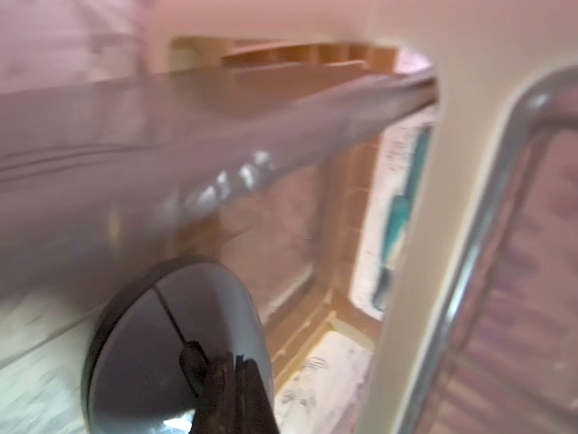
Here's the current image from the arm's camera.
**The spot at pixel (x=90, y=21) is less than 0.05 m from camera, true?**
No

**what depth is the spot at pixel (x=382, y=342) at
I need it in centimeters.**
Maybe 7.3 cm.

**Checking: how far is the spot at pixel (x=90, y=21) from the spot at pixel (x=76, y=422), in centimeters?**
About 12.8 cm apart.

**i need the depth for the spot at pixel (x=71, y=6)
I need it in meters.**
Estimated at 0.072 m.

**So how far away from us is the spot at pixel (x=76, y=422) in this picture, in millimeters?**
Estimated at 118 mm.

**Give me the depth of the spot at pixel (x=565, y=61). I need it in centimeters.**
4.8 cm from the camera.

